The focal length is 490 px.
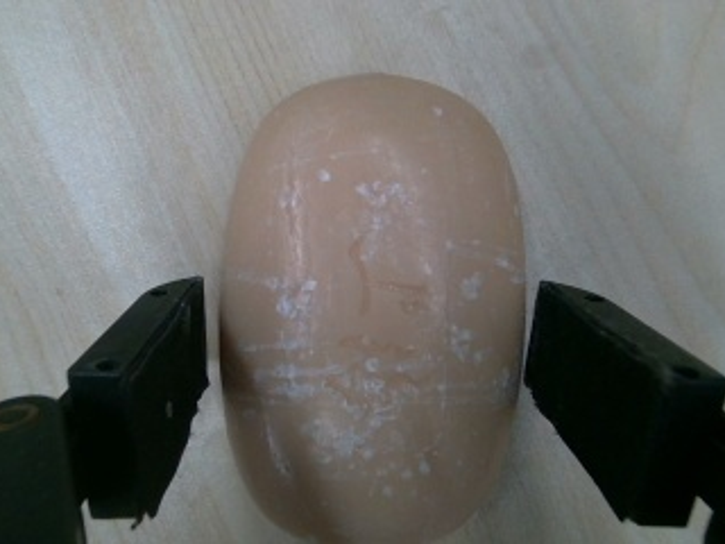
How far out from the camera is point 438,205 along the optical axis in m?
0.075

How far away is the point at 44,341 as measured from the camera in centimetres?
10.6

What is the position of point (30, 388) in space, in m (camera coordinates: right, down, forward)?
(-0.076, 0.027, 0.106)

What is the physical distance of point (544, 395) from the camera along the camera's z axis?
9.1 centimetres

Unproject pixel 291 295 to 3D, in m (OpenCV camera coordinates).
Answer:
(-0.011, 0.004, 0.073)

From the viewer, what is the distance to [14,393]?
0.106 meters

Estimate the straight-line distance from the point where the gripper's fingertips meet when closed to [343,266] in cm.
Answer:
4.0

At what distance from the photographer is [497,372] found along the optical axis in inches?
3.09

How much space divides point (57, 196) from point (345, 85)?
7.1cm

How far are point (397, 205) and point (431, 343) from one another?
21mm

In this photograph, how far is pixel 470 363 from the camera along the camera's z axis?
0.076 m

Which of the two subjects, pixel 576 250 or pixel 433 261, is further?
pixel 576 250

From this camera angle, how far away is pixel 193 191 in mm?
108

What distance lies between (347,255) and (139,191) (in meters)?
0.061

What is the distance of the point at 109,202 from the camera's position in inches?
4.19

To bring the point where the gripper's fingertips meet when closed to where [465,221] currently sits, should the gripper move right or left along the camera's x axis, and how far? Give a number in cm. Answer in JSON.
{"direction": "right", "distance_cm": 1.7}

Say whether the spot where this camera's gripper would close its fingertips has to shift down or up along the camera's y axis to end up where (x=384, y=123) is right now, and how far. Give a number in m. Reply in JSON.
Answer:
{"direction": "up", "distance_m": 0.029}

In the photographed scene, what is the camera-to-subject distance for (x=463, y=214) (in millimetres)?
76

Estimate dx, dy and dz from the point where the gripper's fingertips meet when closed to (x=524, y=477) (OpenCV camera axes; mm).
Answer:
(39, 41, 5)

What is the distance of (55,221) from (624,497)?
0.119 metres

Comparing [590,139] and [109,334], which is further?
[590,139]

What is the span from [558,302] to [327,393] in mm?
42

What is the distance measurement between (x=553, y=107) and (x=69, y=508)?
115 mm

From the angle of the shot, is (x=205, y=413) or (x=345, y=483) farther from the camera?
(x=205, y=413)

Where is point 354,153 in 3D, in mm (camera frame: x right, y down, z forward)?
(-1, -18, 75)
